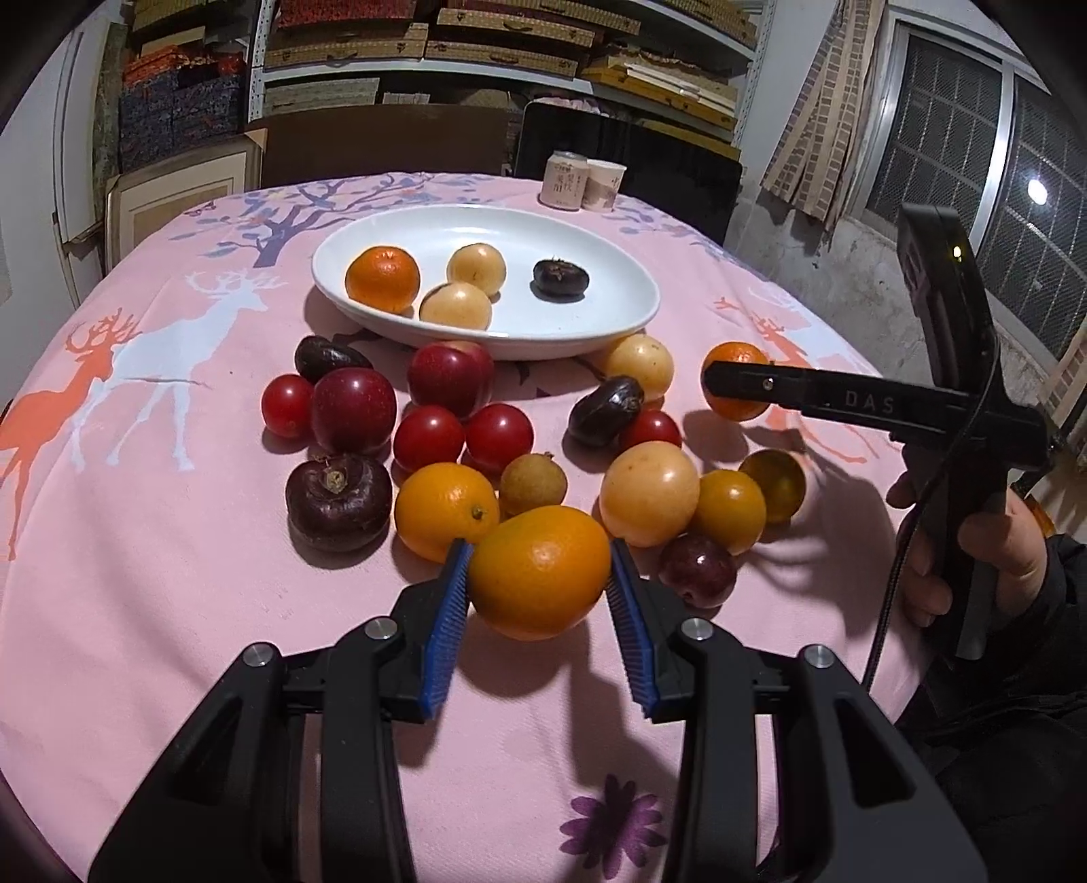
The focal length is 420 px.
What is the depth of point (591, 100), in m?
1.16
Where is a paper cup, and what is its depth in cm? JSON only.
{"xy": [605, 176], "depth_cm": 54.8}
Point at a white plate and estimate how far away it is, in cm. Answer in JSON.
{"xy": [620, 299], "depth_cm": 31.0}
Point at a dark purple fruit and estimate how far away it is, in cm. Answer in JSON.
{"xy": [337, 498], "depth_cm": 13.4}
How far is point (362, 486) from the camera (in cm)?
13.9
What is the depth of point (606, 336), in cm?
22.0
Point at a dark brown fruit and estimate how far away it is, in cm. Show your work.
Pixel: (609, 409)
Opposite edges: (576, 440), (636, 380)
Size in the image = sqrt((636 - 576)^2 + (440 - 380)^2) = 85 px
Real size: about 4.0 cm
Distance from the camera = focal length * real size / size in the image = 420 * 4.0 / 85 = 19.8 cm
